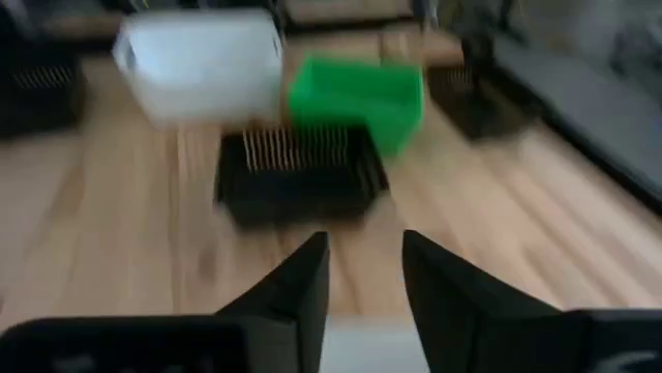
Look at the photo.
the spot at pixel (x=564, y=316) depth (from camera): 4.1 cm
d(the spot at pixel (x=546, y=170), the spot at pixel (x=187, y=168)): 43.8 cm
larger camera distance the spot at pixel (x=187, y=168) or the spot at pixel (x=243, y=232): the spot at pixel (x=187, y=168)
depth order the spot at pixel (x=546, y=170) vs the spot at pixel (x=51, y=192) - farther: the spot at pixel (x=546, y=170)
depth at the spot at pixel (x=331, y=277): 30.3 cm
